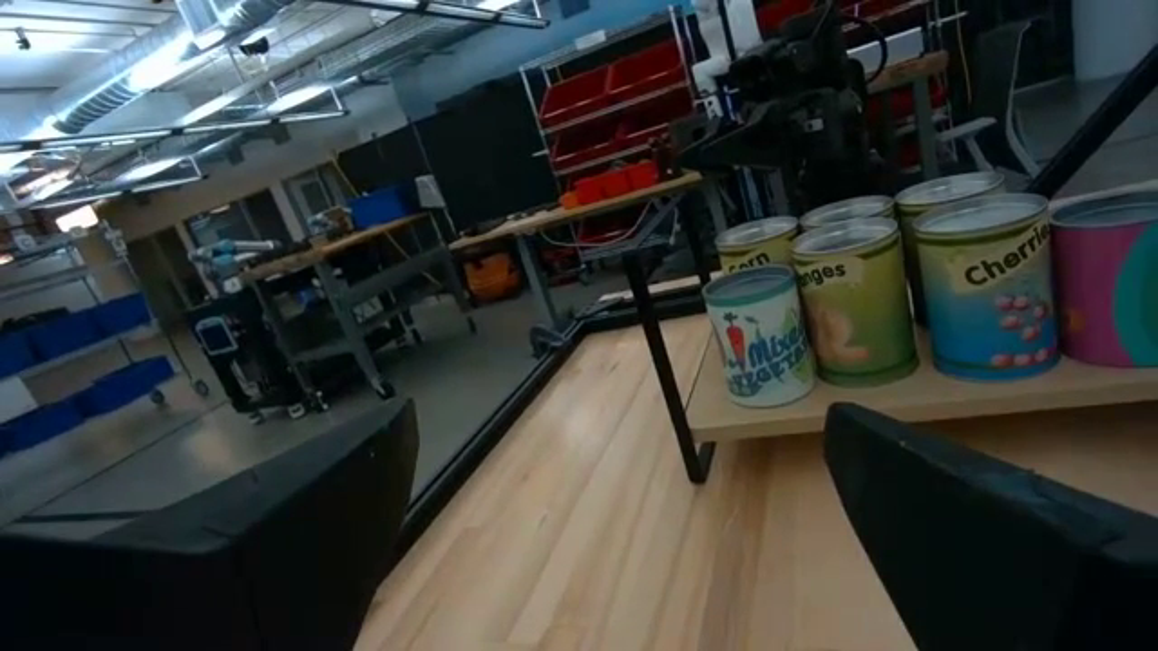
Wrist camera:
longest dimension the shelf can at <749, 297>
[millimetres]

around 103 millimetres

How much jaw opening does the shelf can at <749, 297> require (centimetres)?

around 5.9 centimetres

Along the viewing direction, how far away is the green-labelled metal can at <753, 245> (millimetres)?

around 464 millimetres

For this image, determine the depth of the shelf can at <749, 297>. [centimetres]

around 39.3 centimetres

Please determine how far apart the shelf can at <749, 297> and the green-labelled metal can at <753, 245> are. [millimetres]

around 88 millimetres

